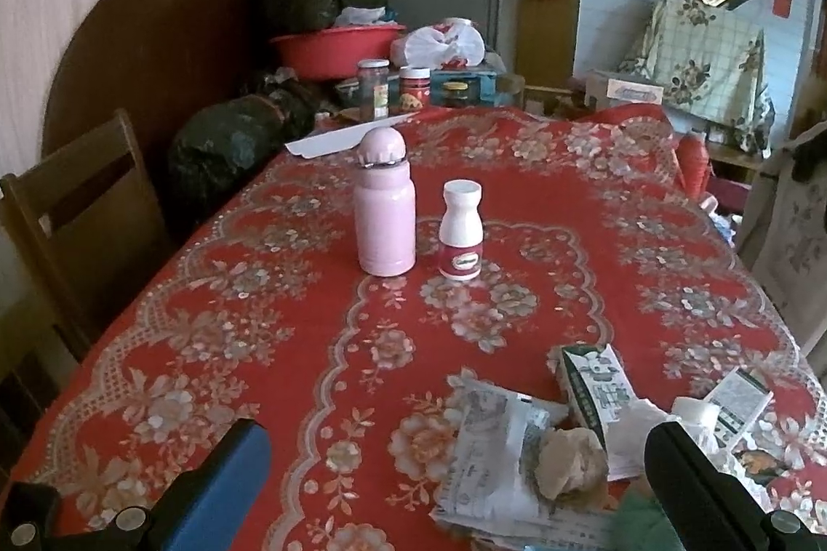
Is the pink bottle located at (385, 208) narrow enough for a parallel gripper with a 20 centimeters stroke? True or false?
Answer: true
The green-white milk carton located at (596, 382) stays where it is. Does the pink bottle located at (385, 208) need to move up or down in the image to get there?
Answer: down
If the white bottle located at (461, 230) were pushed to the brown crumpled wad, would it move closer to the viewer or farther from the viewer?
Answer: closer
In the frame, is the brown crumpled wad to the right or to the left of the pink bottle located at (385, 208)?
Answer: right
